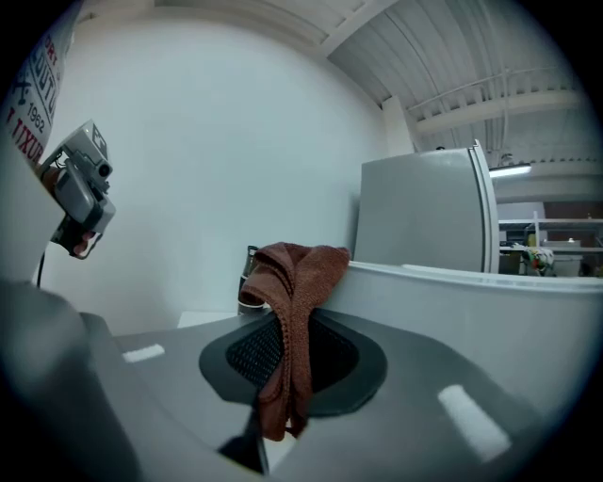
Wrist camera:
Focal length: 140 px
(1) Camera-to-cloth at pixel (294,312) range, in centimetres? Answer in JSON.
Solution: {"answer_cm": 9.0}
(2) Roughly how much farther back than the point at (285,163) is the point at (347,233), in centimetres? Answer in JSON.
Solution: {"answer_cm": 20.1}
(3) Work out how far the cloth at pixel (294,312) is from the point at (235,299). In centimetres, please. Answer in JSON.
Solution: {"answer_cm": 47.3}
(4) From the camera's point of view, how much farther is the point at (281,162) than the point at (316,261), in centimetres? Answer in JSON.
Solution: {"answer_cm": 45.3}
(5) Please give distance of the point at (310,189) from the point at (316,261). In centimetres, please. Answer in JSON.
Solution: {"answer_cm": 58.4}
